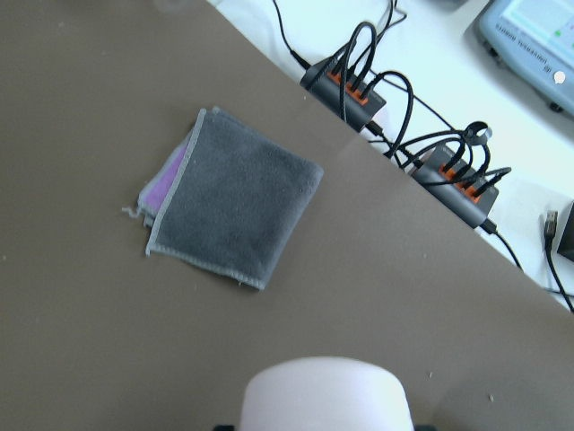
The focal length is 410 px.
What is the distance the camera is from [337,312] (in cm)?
35.8

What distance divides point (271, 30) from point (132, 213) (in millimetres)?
309

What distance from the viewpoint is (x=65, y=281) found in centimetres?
33.9

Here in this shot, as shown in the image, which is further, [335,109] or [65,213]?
[335,109]

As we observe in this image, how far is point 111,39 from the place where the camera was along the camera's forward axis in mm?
391

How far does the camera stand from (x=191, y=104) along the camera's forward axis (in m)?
0.385

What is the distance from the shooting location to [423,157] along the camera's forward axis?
495mm

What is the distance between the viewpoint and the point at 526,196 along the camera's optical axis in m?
0.516

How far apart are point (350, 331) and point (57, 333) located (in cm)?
23.8

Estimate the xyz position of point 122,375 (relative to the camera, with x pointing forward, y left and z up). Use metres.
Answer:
(0.327, 0.131, -0.128)

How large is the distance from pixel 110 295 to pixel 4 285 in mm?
83

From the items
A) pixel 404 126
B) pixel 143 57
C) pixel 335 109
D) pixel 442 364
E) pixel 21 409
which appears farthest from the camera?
pixel 335 109

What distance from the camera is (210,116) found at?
36.8 cm

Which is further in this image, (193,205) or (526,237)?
(526,237)

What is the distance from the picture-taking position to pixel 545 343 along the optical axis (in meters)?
0.373

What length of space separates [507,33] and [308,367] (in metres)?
0.566

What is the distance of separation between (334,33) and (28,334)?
471 mm

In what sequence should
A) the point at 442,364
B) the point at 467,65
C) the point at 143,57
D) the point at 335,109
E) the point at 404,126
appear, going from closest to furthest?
the point at 442,364
the point at 143,57
the point at 404,126
the point at 335,109
the point at 467,65

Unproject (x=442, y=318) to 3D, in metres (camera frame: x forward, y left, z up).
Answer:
(0.368, -0.137, -0.092)

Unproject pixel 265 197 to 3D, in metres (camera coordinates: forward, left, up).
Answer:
(0.363, 0.019, 0.014)

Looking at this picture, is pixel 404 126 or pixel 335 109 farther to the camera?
pixel 335 109

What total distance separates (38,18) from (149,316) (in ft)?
0.975

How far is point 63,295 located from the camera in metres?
0.336
